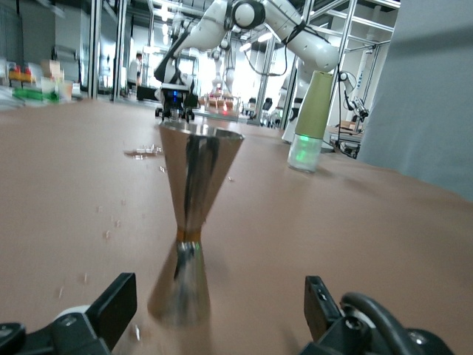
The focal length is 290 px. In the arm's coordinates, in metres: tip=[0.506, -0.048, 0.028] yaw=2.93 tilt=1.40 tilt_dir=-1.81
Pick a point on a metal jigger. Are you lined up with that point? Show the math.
Metal jigger: pixel (199, 151)
Spot straight below the gripper: (214, 332)
Offset right in the picture ≈ -0.020 m
Offset up in the picture ≈ -0.001 m
Picture right, in the arm's axes = (cos(yaw), sin(yaw)) = (cos(2.93), sin(2.93)) = (-0.978, 0.210)
Picture up, in the arm's axes = (-sin(yaw), cos(yaw)) = (-0.210, -0.978)
Move = offset right * picture right + offset up * picture up = -0.020 * (-0.978, 0.210) + (-0.001) * (-0.210, -0.978) = (0.020, -0.003) m
Goal = tip + move = (0.506, -0.048) + (0.020, -0.003) = (0.526, -0.051) m
Length of the move = sqrt(0.020^2 + (-0.003)^2) = 0.02022 m
Lined up (within 0.02 m)? 0.02022 >= 0.02, so no
